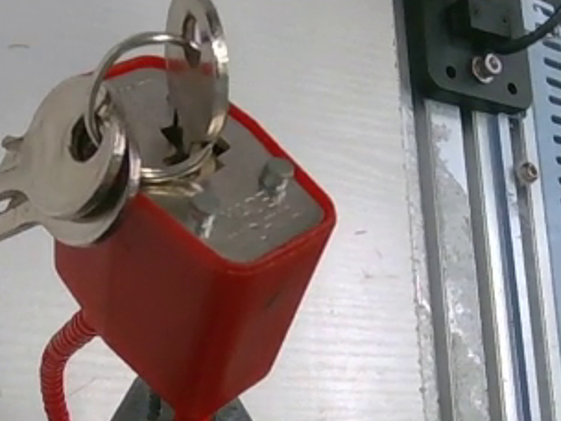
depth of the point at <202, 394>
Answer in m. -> It's 0.084 m away.
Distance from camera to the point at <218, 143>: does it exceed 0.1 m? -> no
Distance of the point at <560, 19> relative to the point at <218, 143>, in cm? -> Close to 32.8 cm.
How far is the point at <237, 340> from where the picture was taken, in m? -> About 0.078 m from the camera.
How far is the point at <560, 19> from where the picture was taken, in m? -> Looks like 0.366 m.
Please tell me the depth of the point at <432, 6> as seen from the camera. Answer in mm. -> Estimated at 354 mm.
